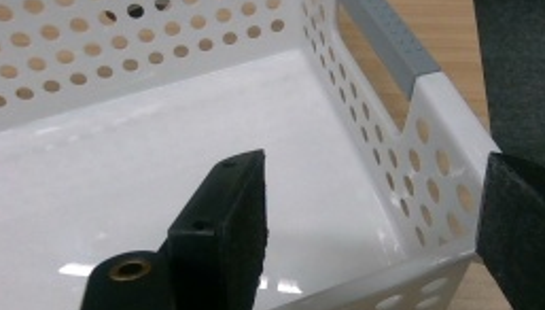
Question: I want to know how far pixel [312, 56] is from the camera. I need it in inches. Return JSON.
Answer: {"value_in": 11.1}

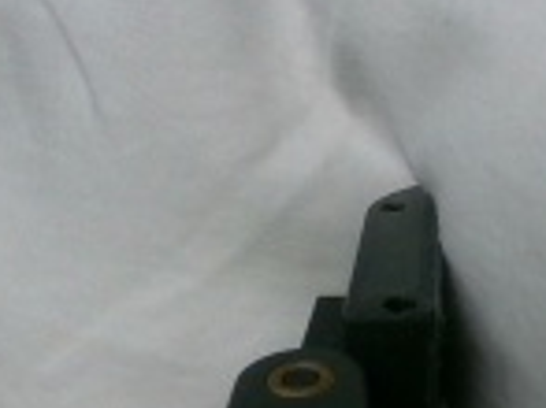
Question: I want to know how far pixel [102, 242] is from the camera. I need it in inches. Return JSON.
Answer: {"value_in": 4.9}

